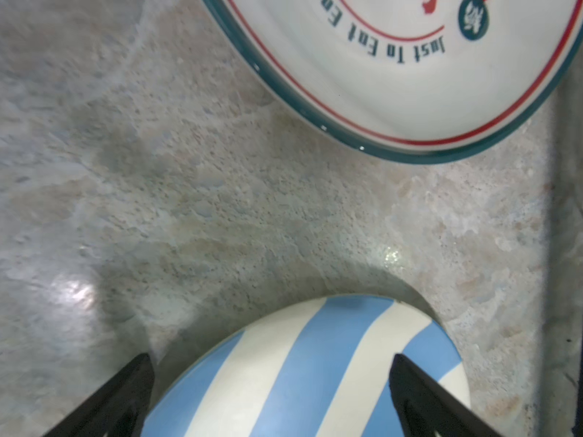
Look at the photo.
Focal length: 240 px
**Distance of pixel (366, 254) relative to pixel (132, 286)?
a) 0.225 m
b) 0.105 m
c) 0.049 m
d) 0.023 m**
b) 0.105 m

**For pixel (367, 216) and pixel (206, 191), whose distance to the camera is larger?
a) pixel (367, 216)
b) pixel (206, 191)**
a) pixel (367, 216)

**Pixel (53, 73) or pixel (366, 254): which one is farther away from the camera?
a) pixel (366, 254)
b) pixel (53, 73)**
a) pixel (366, 254)

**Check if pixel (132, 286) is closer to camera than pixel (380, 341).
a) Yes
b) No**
a) Yes

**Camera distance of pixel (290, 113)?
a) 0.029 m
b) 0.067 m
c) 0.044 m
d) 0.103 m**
d) 0.103 m

